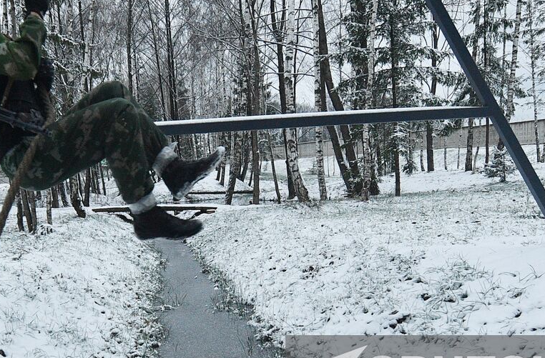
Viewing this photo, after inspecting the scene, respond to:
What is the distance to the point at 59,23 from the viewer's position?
14.9 m

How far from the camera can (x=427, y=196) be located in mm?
13637

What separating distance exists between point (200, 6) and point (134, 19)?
294 cm

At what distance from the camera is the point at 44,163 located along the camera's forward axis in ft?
8.30

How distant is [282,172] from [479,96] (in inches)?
1425

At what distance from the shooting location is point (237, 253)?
9.25 m

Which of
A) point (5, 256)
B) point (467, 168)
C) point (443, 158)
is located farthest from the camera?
point (443, 158)

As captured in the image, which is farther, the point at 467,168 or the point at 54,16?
the point at 467,168

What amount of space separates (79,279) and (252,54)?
1072cm

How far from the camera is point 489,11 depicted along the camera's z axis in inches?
880

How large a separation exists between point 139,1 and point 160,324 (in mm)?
17785

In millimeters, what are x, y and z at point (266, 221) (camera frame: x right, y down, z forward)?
(-138, 868, 10780)

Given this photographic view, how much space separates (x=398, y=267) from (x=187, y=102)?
2634cm

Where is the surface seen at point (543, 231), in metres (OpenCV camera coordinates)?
(3.29, 0.63, 6.55)

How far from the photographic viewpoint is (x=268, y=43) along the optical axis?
1103cm

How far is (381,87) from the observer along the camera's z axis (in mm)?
14830

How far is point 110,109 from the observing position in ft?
8.47

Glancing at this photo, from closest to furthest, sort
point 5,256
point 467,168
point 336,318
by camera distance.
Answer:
point 336,318
point 5,256
point 467,168

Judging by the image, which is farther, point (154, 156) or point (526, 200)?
point (526, 200)

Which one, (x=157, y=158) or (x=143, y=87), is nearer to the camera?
(x=157, y=158)

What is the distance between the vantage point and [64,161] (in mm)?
2560

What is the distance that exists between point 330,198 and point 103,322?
10.7 metres

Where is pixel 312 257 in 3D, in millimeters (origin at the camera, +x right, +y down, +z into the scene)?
(525, 1049, 7115)
